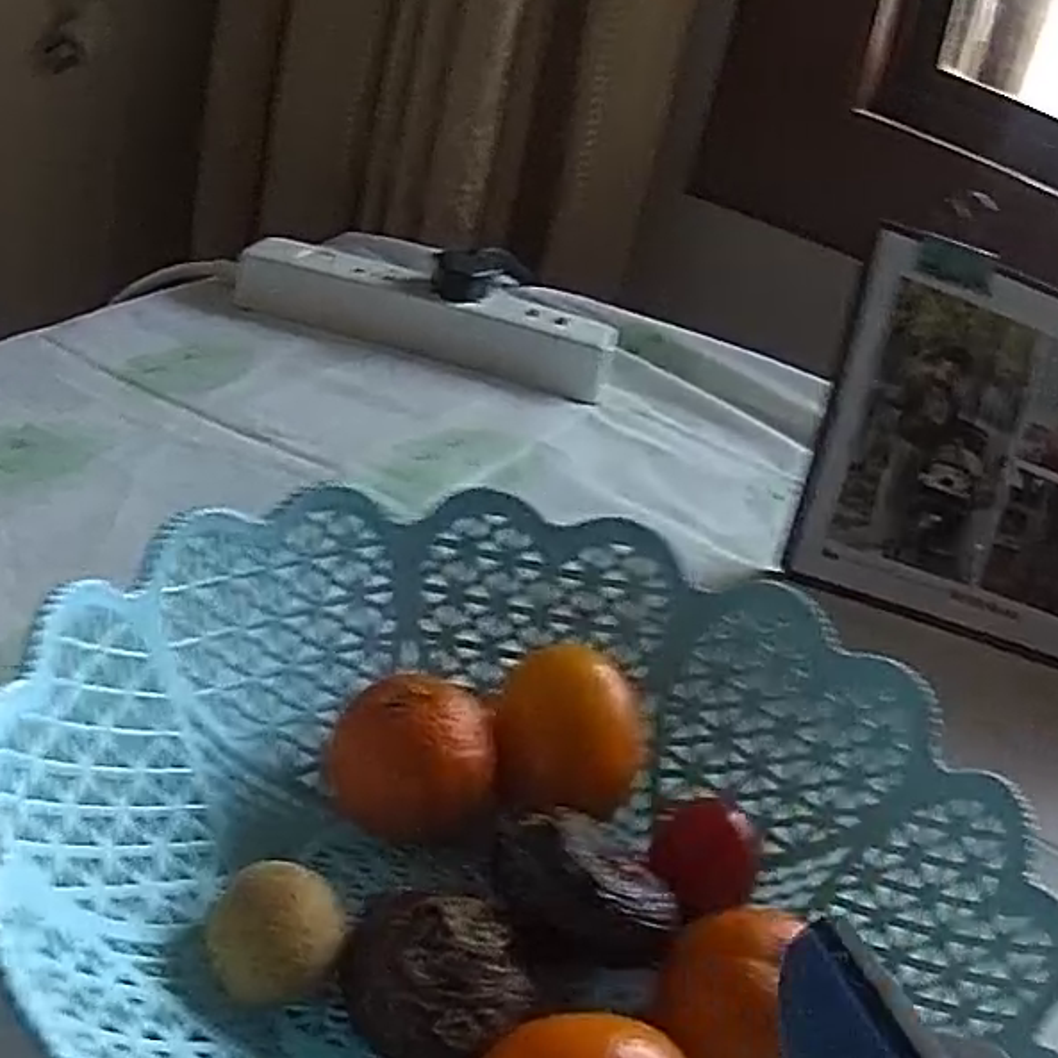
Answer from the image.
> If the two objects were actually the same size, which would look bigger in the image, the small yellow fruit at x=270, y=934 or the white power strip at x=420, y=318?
The small yellow fruit
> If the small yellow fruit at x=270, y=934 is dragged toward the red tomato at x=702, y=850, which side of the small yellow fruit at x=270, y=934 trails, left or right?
Left
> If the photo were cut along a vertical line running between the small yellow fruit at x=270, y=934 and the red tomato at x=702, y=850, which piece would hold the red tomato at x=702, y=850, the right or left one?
Right
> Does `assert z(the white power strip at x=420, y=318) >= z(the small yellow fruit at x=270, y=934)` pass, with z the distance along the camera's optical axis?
Yes
